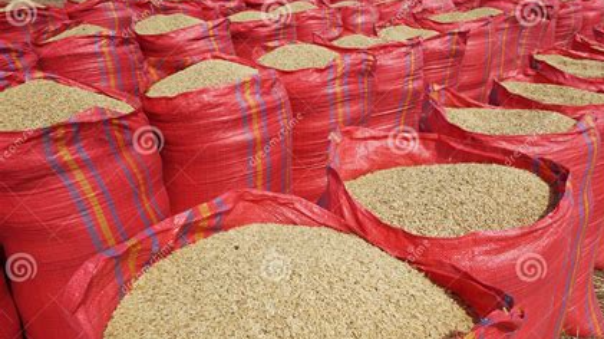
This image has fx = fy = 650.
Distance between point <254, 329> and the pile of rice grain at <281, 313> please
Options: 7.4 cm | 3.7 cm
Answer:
3.7 cm
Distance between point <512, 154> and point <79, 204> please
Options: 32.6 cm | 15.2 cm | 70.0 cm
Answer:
70.0 cm
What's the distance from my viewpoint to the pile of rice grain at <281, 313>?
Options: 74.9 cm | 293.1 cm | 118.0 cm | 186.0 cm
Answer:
74.9 cm
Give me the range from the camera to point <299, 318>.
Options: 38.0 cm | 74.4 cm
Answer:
74.4 cm
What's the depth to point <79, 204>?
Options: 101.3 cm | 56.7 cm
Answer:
101.3 cm
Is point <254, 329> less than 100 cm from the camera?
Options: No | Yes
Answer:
Yes
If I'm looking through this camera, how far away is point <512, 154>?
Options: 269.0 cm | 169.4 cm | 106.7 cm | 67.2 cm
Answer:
106.7 cm
